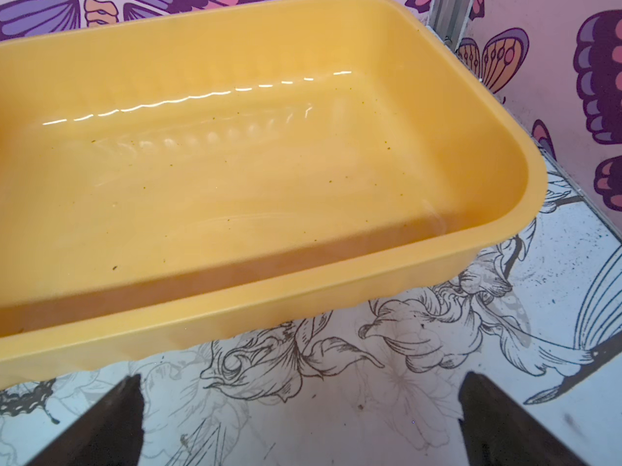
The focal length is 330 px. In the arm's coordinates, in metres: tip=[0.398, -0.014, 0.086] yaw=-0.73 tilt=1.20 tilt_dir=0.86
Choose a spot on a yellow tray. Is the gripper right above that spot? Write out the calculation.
Yellow tray: pixel (170, 184)
Where the gripper would land: (309, 446)
Error right in the picture ≈ -0.105 m
Error up in the picture ≈ 0.155 m
Picture right, in the arm's axes = (cos(yaw), sin(yaw)) = (cos(-0.73), sin(-0.73)) = (0.745, -0.667)
Picture up, in the arm's axes = (-sin(yaw), cos(yaw)) = (0.667, 0.745)
Move = error right · picture right + error up · picture up = -0.105 · (0.745, -0.667) + 0.155 · (0.667, 0.745) = (0.025, 0.186) m
Target = tip + move = (0.398, -0.014) + (0.025, 0.186) = (0.423, 0.172) m
Distance to move = √(0.025² + 0.186²) = 0.188 m
Lined up (within 0.02 m)? 0.188 ≥ 0.02, so no
